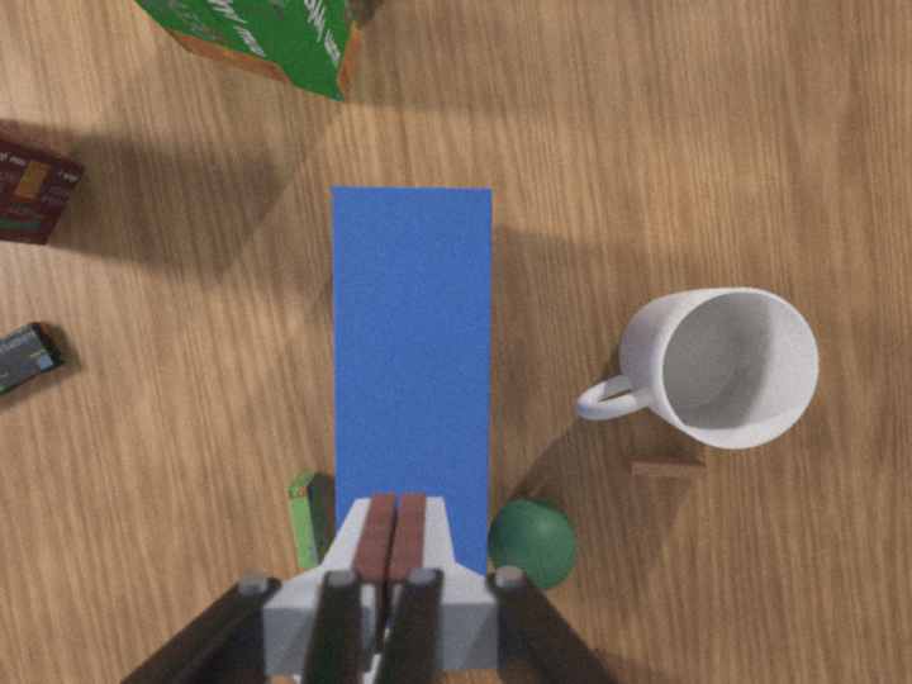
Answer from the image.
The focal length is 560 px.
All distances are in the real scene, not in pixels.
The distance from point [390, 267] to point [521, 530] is 18.1cm.
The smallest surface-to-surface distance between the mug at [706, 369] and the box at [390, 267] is 5.9cm.
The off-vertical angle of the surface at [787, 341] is 1°.
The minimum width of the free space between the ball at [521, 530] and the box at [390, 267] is 0.8cm.
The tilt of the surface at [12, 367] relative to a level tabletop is 0°.
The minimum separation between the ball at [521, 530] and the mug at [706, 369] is 6.1cm.
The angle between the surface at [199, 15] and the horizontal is 90°.
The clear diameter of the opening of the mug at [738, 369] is 8.3cm.
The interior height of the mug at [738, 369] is 7.2cm.
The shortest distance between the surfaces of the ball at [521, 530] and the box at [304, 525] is 10.5cm.
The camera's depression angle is 85°.
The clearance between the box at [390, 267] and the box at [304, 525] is 2.9cm.
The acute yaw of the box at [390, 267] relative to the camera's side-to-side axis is 90°.
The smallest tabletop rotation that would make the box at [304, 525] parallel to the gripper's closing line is 83°.
